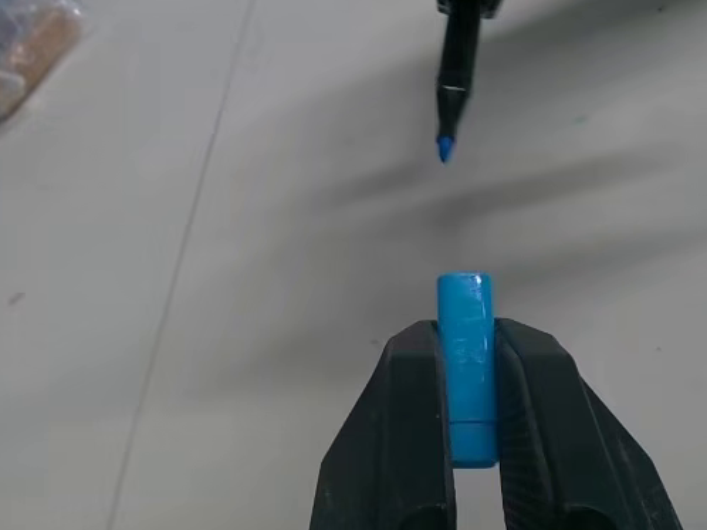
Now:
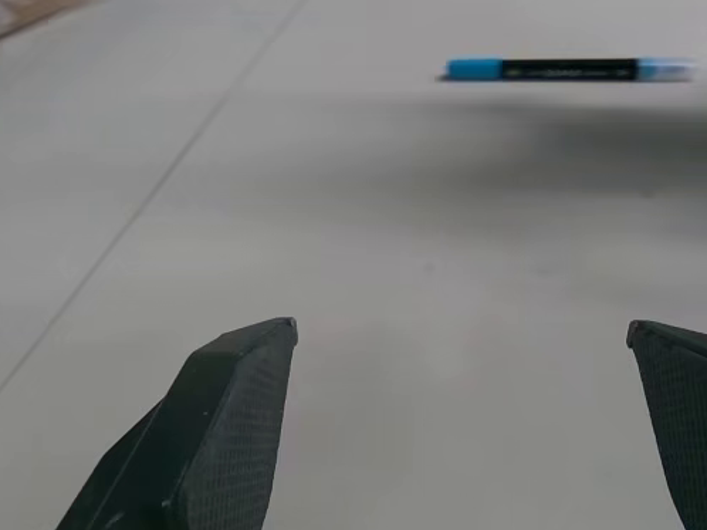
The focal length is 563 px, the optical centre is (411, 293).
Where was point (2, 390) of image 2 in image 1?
[147, 386]
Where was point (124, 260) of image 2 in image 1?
[200, 250]
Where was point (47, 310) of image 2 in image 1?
[155, 313]
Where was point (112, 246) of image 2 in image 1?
[186, 242]
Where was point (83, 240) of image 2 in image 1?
[160, 246]
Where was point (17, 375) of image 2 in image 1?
[154, 371]
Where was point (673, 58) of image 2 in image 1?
out of view
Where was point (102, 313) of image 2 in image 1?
[200, 299]
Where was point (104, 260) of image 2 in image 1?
[184, 256]
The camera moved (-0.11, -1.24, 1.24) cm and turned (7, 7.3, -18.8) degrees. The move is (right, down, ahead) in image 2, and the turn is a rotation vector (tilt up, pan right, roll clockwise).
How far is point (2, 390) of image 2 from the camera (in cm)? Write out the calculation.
Same point in image 1: (147, 386)
Lens distortion: too large to triangulate
Estimated depth ≈ 21.0 cm
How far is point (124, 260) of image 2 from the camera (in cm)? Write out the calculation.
Same point in image 1: (200, 250)
Lens distortion: small
Without the rotation = (200, 250) rotated by (-7, -7.3, 18.8) degrees = (133, 236)
Parallax in y = 236 - 260 = -24 px
Pixels from centre = 236 - 293 = -57 px
Depth = (focal length * move down - pixels from centre * move ahead) / parallax = (563 * (-1.24) - (-57) * 1.24) / (-24) = (-698.12 - (-70.68)) / (-24) = -627.44 / (-24) = 26.1 cm
